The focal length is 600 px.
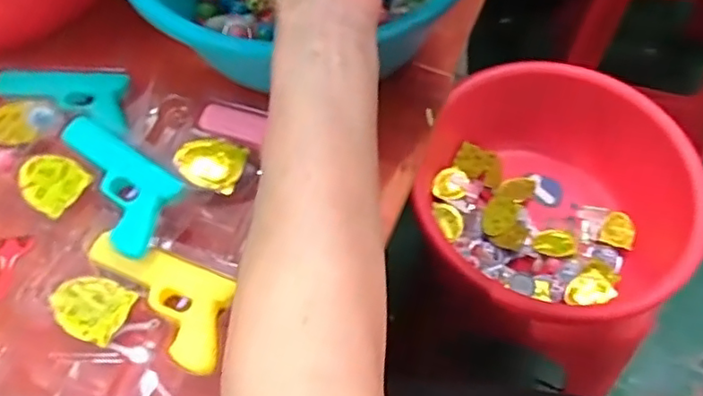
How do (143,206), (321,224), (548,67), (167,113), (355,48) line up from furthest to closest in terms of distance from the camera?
1. (548,67)
2. (167,113)
3. (143,206)
4. (355,48)
5. (321,224)

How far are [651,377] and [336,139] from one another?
1.005 m

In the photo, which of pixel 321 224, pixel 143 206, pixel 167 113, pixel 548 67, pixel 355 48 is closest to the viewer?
pixel 321 224

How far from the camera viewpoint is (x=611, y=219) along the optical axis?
749 millimetres

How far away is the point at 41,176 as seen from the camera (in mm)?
431

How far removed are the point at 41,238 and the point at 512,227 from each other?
1.699 feet

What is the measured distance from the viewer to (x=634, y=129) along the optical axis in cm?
72.9

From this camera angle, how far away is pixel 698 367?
1036 mm

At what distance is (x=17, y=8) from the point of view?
44.9 cm

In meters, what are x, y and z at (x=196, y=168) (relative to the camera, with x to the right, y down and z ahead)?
(-0.114, -0.022, 0.444)

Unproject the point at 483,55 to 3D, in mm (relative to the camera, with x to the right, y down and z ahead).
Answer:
(340, -368, 1523)

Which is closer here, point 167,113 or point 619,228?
point 167,113

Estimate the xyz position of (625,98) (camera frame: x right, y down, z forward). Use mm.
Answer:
(333, -121, 713)

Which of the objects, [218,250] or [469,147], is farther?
[469,147]

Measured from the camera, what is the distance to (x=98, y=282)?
0.404 metres

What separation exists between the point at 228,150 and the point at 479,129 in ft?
1.392

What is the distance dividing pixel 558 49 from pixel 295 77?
53.95 inches

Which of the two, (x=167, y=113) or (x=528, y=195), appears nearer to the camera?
(x=167, y=113)

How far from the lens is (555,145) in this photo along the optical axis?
0.780 m

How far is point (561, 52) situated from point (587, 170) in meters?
0.837

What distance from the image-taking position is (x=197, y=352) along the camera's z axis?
0.384 meters

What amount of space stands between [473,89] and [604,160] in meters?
0.195

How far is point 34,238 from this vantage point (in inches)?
16.25
